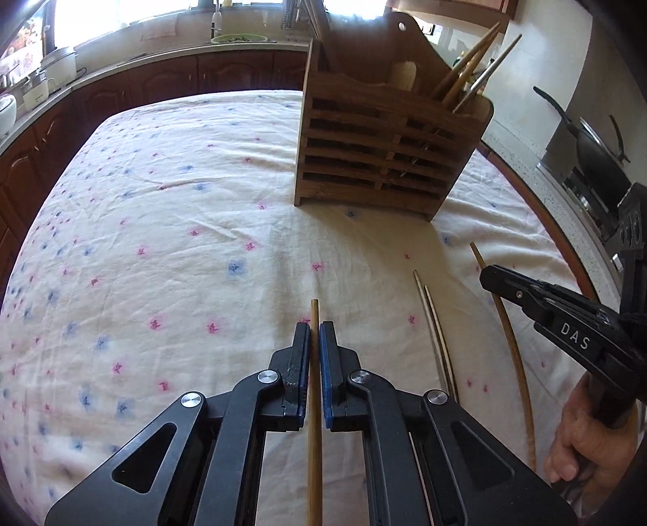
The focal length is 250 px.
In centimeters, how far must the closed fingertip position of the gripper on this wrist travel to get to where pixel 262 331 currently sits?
3.1

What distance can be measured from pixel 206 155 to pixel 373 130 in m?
0.181

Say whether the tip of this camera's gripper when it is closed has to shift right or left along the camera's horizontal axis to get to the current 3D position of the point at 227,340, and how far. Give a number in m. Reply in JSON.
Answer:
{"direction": "left", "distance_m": 0.049}

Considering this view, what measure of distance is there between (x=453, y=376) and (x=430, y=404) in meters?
0.111

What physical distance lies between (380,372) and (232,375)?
0.087 meters

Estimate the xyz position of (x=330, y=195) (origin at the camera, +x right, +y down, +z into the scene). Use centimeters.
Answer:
(1.7, -5.9, 20.6)

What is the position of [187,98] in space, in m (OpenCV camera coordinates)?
(-0.228, -0.308, 0.342)

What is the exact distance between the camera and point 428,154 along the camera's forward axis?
0.554 ft

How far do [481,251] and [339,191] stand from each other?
163 mm

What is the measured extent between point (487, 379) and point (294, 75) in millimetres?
1294

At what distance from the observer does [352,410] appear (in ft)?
0.206

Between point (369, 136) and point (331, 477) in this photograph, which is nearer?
point (331, 477)

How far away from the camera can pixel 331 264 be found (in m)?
0.179

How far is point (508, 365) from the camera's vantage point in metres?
0.147

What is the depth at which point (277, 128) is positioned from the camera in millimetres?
293

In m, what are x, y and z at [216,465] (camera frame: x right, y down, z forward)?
(-0.020, 0.043, 0.038)

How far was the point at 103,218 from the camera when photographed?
169 mm

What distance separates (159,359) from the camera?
0.119 metres

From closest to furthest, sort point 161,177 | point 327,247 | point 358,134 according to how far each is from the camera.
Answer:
point 358,134
point 327,247
point 161,177

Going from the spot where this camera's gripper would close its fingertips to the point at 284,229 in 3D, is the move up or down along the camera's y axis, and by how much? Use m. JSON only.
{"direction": "up", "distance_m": 0.063}

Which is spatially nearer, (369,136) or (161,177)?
(369,136)

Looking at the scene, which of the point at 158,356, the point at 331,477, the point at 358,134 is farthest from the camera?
the point at 358,134

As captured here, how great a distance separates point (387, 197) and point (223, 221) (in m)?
0.141

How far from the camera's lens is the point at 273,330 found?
144 millimetres

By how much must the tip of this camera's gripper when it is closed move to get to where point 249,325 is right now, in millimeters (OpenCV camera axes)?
(-37, 1, 12)

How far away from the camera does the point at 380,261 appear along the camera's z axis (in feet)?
0.615

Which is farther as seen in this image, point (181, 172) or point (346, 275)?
point (181, 172)
